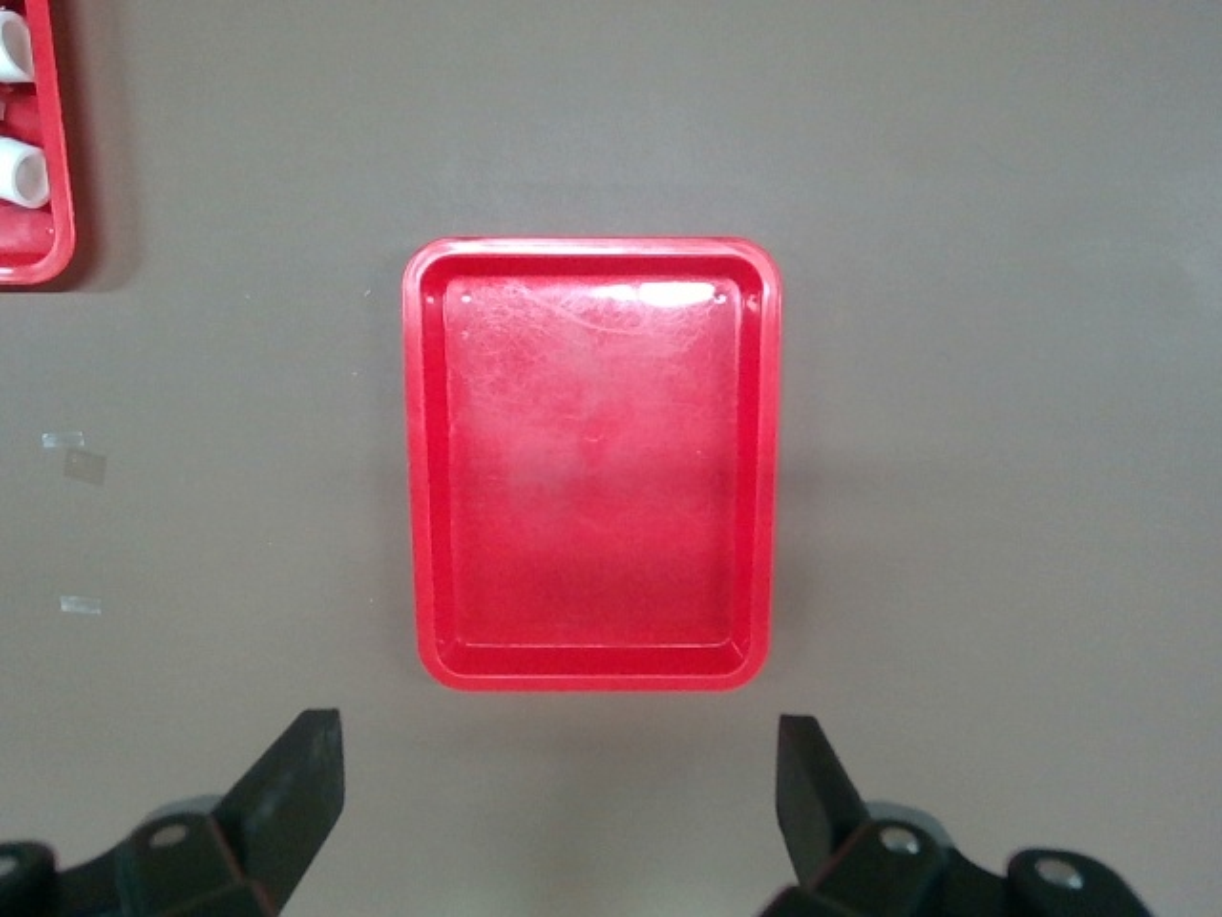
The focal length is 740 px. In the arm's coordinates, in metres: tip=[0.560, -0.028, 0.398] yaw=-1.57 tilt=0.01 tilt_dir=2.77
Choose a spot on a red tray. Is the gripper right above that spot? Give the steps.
Red tray: pixel (594, 459)
Where the gripper would land: (599, 472)
Offset right in the picture ≈ -0.003 m
Offset up in the picture ≈ 0.010 m
Picture right, in the arm's axes = (cos(yaw), sin(yaw)) = (cos(-1.57), sin(-1.57)) = (0.001, -1.000)
Picture up, in the arm's axes = (-sin(yaw), cos(yaw)) = (1.000, 0.001)
Move = offset right × picture right + offset up × picture up = -0.003 × (0.001, -1.000) + 0.010 × (1.000, 0.001) = (0.010, 0.003) m
Target = tip + move = (0.560, -0.028) + (0.010, 0.003) = (0.570, -0.025) m
Distance to move = √(0.010² + 0.003²) = 0.010 m
Lined up (within 0.02 m)? 0.010 < 0.02, so yes
